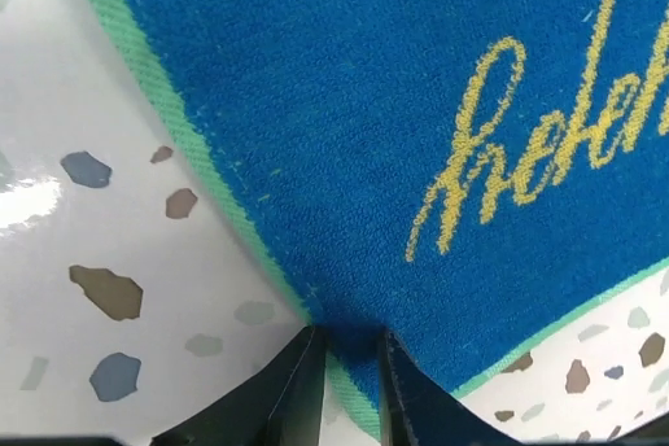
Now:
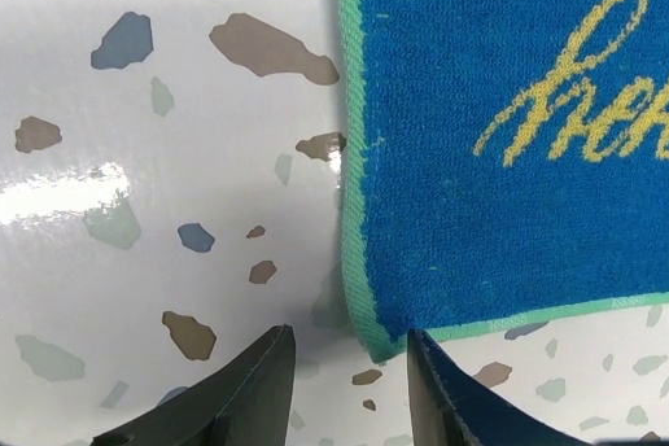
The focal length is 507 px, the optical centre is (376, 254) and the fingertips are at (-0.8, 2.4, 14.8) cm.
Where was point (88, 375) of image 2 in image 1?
out of view
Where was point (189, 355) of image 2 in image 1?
[115, 316]
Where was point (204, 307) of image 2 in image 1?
[118, 257]
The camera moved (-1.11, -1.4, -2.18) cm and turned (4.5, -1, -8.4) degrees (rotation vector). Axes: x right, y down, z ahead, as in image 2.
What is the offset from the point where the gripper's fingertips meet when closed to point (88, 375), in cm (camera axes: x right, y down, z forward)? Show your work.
In image 1: out of view, so can't triangulate
Depth by eye: about 14.2 cm
Right of the camera = (x - centre x) * depth / focal length = (88 - 376) * 14.2 / 507 = -8.1 cm
Down from the camera = (y - centre y) * depth / focal length = (375 - 254) * 14.2 / 507 = 3.4 cm
From the fingertips = (right, down, depth) - fingertips = (-8.1, 3.4, 14.2) - (-0.8, 2.4, 14.8) = (-7.3, 1.0, -0.6) cm
Would the fingertips close on that exact spot? no
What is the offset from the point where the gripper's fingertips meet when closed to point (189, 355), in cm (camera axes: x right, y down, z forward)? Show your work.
In image 1: (115, 316)
Lens distortion: small
With the camera's turn undone = (115, 316) rotated by (-4.5, 1, 8.4) degrees = (114, 318)
Shift in x = 114 - 189 = -75 px
Pixels from centre = 114 - 376 = -262 px
Depth = (focal length * move right - pixels from centre * move ahead) / shift = (507 * (-1.11) - (-262) * (-2.18)) / (-75) = (-562.77 - 571.16) / (-75) = -1133.93 / (-75) = 15.1 cm
Right of the camera = (x - centre x) * depth / focal length = (189 - 376) * 15.1 / 507 = -5.6 cm
Down from the camera = (y - centre y) * depth / focal length = (355 - 254) * 15.1 / 507 = 3.0 cm
From the fingertips = (right, down, depth) - fingertips = (-5.6, 3.0, 15.1) - (-0.8, 2.4, 14.8) = (-4.8, 0.6, 0.3) cm
Would the fingertips close on that exact spot? maybe
